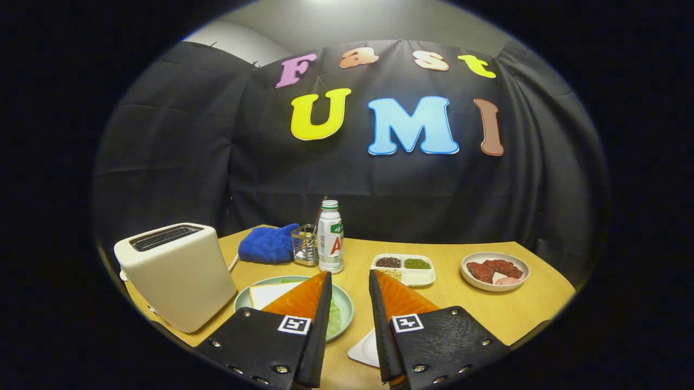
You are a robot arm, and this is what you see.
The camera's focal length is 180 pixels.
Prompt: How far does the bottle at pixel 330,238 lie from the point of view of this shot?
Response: Approximately 39.9 centimetres

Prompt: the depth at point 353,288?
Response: Approximately 33.5 centimetres

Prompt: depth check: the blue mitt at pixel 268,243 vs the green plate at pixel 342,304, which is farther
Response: The blue mitt

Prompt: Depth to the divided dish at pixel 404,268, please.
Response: Approximately 39.6 centimetres

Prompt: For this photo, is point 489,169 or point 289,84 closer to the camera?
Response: Point 489,169

